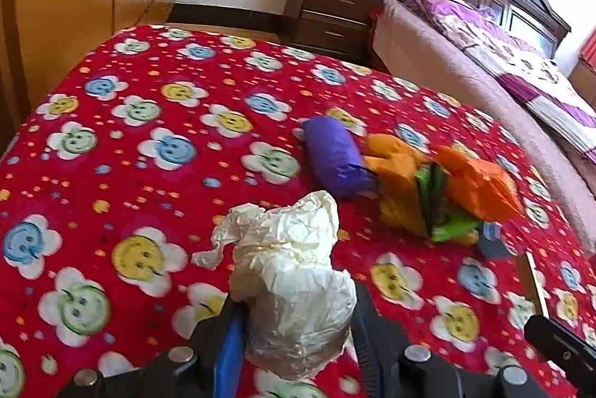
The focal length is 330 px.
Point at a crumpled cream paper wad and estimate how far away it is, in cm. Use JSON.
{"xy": [292, 271], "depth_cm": 9.1}
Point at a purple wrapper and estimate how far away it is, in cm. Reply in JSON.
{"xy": [335, 158], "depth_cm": 21.6}
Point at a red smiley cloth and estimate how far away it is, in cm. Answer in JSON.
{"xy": [93, 228], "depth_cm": 15.7}
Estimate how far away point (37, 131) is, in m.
0.183
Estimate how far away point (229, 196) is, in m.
0.202
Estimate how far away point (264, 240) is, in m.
0.100
